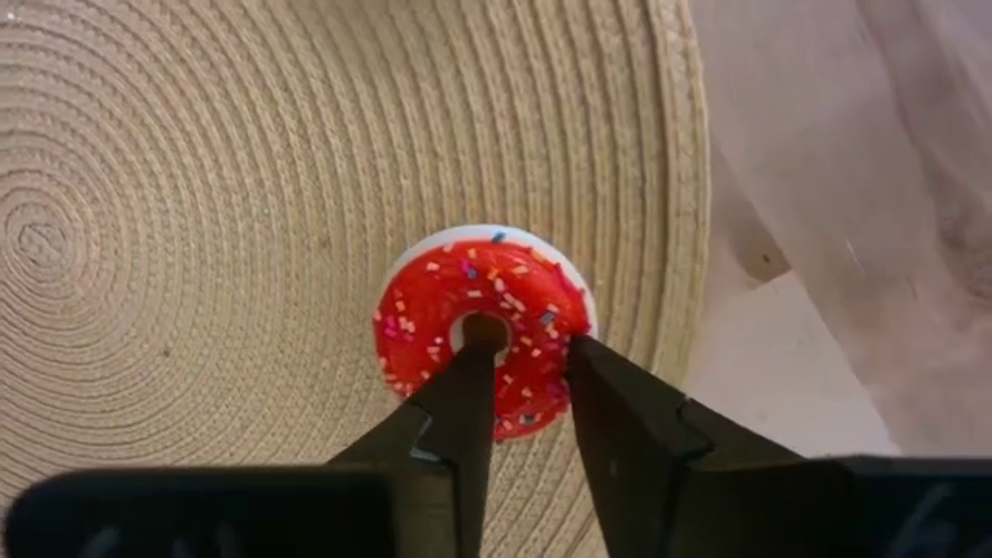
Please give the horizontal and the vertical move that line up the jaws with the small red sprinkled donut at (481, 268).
About 1.3 cm to the left and 2.2 cm up.

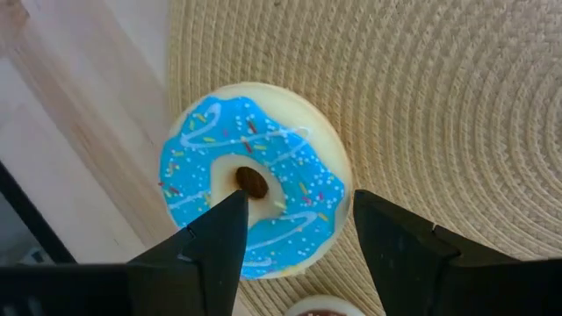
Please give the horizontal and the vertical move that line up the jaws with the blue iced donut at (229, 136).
About 2.9 cm to the left and 2.5 cm up.

